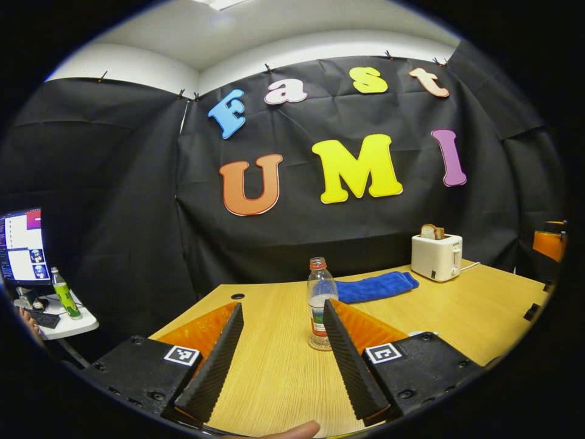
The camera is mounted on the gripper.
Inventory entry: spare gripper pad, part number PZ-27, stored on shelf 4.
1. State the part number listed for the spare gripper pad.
The part number listed for the spare gripper pad is PZ-27.
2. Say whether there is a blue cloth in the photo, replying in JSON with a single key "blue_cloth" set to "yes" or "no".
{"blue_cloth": "yes"}
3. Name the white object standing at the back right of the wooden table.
A toaster with bread
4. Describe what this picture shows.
A fisheye view shows a two-jawed gripper over a wooden table with a bottle, a blue cloth and a toaster, in front of black curtains with colourful letters reading "Fast UMI".
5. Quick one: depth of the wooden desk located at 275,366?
25.2 centimeters.
